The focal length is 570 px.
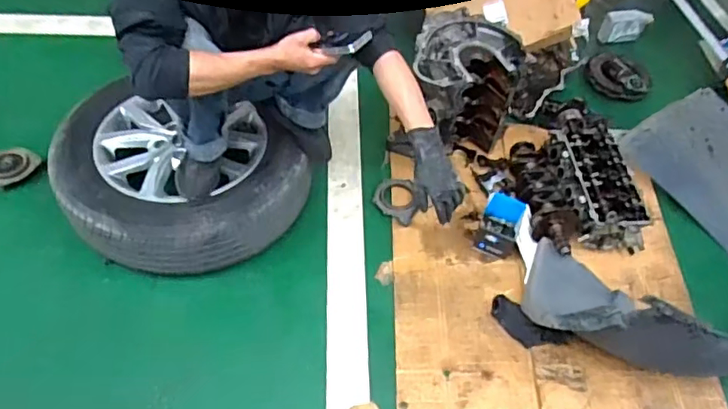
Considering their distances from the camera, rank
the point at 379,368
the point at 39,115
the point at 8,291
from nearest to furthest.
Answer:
the point at 379,368 < the point at 8,291 < the point at 39,115

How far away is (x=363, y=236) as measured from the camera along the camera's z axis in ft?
5.413

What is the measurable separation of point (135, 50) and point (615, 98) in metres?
1.845

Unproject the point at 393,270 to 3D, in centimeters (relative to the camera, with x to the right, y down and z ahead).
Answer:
(8.2, 18.0, 155.5)

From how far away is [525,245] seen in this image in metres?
1.584

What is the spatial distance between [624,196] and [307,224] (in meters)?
0.938

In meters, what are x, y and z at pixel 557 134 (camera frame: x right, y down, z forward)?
(0.641, -0.232, 1.848)

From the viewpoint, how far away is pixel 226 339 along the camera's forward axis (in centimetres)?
142.4

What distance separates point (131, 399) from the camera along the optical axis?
4.364 feet

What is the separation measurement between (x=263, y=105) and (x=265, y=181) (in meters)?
0.243

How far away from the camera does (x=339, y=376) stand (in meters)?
1.371

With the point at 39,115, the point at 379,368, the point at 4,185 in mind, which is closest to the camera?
the point at 379,368

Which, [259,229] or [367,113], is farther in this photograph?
[367,113]

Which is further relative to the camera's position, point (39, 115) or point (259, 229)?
point (39, 115)

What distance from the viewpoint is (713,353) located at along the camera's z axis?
1138 millimetres

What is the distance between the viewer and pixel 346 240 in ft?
5.404

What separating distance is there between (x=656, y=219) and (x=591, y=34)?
3.811 ft

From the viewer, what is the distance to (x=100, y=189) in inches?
57.90

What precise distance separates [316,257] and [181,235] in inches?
14.26

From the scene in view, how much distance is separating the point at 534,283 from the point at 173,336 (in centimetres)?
94.8

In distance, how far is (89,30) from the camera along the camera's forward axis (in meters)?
2.181

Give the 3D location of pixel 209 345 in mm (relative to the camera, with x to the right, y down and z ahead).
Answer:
(-372, 343, 1411)

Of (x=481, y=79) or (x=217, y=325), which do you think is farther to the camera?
(x=481, y=79)
